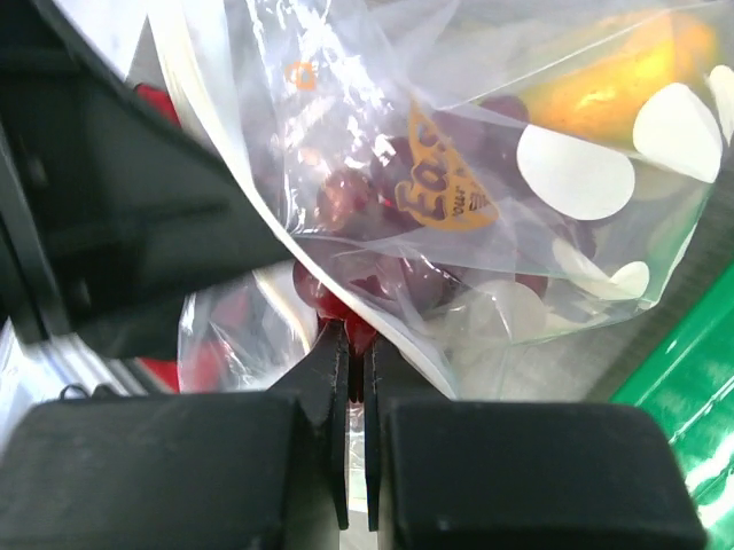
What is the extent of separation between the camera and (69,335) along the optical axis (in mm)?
104

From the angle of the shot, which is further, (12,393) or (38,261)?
(12,393)

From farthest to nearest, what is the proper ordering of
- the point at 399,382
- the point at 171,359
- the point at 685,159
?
1. the point at 171,359
2. the point at 685,159
3. the point at 399,382

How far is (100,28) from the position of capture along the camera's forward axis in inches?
19.73

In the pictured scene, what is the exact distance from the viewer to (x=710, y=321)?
0.236m

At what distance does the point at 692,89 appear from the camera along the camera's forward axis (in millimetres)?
224

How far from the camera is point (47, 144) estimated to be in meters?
0.104

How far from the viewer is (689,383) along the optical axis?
241 mm

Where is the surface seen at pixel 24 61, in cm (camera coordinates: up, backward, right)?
(4.5, -9.5, -7.3)

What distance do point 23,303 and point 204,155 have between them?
58mm

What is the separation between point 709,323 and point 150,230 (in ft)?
0.885

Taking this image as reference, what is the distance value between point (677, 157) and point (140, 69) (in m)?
0.490

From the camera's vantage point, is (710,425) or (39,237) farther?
(710,425)

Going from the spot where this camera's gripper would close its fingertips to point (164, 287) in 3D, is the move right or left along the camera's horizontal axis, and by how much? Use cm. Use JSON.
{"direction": "left", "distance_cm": 5.5}

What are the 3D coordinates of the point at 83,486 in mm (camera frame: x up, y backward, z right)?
(-14, -30, -19)

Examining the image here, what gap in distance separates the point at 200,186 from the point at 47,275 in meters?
0.045

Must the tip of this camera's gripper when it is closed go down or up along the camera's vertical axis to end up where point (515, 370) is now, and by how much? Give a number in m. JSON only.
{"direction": "down", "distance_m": 0.045}

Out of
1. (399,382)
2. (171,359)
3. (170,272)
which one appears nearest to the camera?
(399,382)

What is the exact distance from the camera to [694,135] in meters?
0.226

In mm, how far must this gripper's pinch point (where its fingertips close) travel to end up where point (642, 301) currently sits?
184

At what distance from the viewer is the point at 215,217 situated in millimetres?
133

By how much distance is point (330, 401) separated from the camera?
0.080 m

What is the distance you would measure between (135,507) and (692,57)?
0.294 meters

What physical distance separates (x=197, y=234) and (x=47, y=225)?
3.6cm

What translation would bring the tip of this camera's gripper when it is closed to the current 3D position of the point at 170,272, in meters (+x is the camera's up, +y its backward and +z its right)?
(0.019, 0.022, -0.054)

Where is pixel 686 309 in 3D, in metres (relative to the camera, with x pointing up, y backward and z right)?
(-0.020, -0.245, 0.175)

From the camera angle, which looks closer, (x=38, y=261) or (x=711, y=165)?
(x=38, y=261)
